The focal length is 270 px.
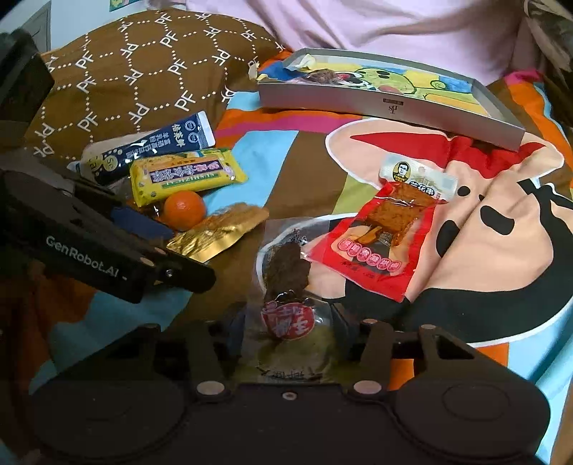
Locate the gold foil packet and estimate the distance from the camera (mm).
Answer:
(218,233), 183 mm

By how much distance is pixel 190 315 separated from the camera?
0.477 feet

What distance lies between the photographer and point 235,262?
178 millimetres

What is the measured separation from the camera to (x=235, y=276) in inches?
6.64

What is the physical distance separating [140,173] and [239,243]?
11.6cm

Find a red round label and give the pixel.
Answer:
(290, 321)

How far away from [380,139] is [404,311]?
194 mm

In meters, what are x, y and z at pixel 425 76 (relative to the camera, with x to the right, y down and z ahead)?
(0.257, -0.323, 0.382)

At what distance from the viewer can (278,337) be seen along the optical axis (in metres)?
0.128

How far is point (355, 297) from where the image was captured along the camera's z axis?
0.535 ft

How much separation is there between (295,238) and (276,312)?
0.088 meters

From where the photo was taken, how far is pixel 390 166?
25.2cm

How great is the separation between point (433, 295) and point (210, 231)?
15.4cm

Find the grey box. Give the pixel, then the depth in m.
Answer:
[390, 111], 0.266 m

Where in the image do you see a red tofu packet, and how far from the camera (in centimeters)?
[390,233], 20.9 centimeters

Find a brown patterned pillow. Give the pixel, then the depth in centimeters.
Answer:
[143, 72], 30.1 centimeters

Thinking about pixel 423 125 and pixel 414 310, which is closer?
pixel 414 310

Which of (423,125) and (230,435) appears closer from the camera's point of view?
(230,435)

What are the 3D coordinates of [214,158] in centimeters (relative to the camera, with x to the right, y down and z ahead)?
(-7.5, -8.7, 24.8)

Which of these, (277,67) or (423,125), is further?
(277,67)

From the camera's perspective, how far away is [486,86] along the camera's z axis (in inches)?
13.63

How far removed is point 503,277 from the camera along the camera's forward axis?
0.135 metres
